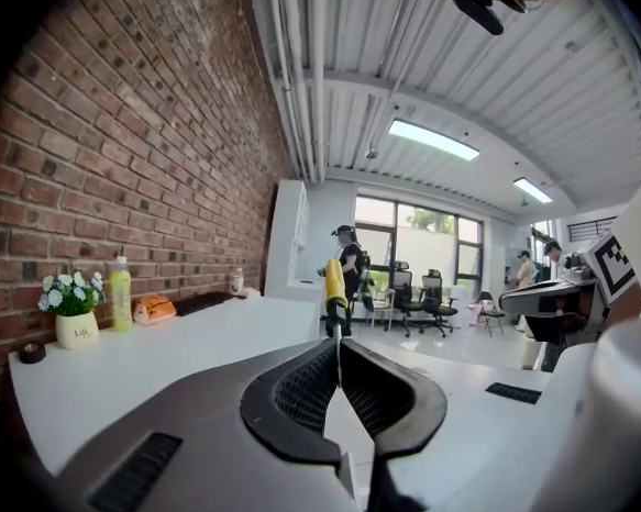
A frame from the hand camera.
Range to point 393,160? (Unit: feet) Roughly is fine. Digits only.
8
Depth-wise, which is further back, point 247,201 or point 298,236?
point 298,236
Is point 451,262 less than 4.5 feet out from the lens?
no
